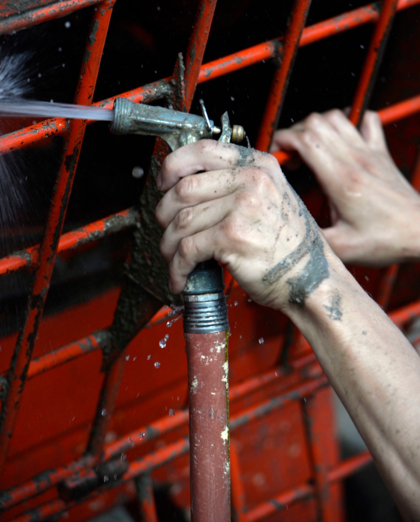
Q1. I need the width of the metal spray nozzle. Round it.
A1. Approx. 3 cm.

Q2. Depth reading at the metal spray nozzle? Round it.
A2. Approx. 66 cm.

